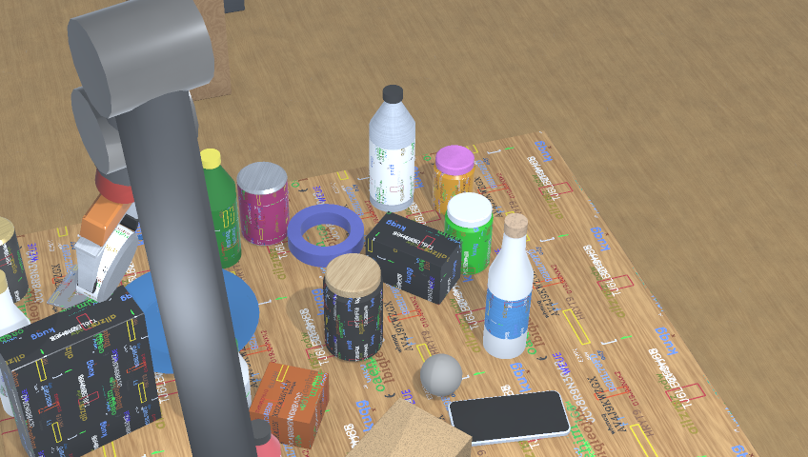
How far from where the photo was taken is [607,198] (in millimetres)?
3246

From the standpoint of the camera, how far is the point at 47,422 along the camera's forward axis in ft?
5.340

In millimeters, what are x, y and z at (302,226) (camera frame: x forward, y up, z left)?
(2005, 4, 153)

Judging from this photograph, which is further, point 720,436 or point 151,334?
point 151,334

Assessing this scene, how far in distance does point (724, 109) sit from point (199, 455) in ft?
8.315

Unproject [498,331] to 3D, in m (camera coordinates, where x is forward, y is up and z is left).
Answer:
(1.803, -0.140, -0.129)

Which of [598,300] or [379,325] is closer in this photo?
[379,325]

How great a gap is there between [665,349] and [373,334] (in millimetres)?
412

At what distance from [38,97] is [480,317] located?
199.9cm

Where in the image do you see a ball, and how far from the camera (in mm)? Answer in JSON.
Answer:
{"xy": [441, 374], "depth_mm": 1748}

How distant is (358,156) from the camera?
335.0 centimetres

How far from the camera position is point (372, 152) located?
6.566 ft

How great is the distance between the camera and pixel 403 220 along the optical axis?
1.929 m

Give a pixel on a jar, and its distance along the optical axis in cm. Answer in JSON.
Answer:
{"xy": [353, 307], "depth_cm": 174.9}

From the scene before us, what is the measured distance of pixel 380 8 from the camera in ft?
12.643

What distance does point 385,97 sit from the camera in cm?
194.0

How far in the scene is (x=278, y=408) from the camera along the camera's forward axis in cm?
169.5

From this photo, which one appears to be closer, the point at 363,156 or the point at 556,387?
the point at 556,387

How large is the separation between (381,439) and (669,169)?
6.044ft
